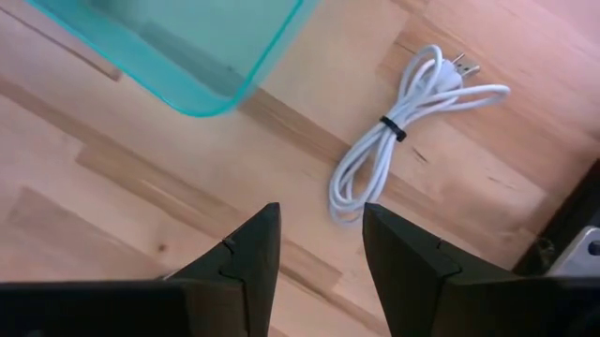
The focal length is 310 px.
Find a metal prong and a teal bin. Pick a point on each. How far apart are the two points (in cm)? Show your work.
Metal prong: pixel (467, 66), depth: about 18.5 cm
Teal bin: pixel (199, 48), depth: about 18.1 cm
Offset across the image: about 16.3 cm
Depth offset = 18.5 - 18.1 = 0.4 cm
Total distance = sqrt(offset across the image^2 + depth offset^2) = sqrt(16.3^2 + 0.4^2) = 16.3 cm
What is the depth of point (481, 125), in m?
0.191
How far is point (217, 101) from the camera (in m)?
0.185
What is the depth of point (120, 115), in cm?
18.6
